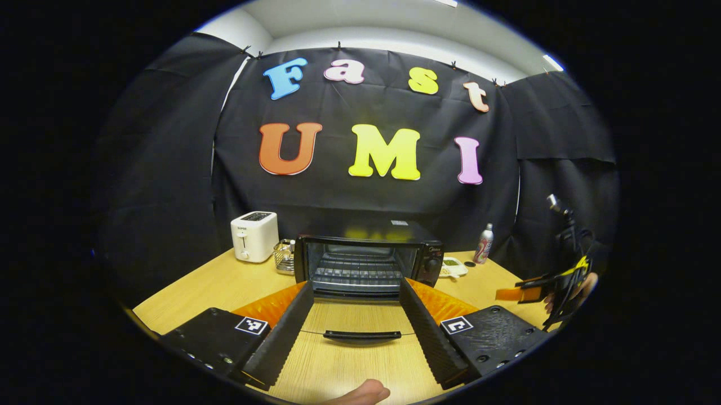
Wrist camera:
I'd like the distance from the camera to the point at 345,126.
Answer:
Close to 770 mm.
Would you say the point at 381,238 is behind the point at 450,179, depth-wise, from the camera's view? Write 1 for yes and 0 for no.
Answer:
0
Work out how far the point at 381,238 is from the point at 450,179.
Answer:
Roughly 626 mm.
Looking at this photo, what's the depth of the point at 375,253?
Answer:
560 mm or so.
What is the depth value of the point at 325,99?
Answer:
I'd say 740 mm.
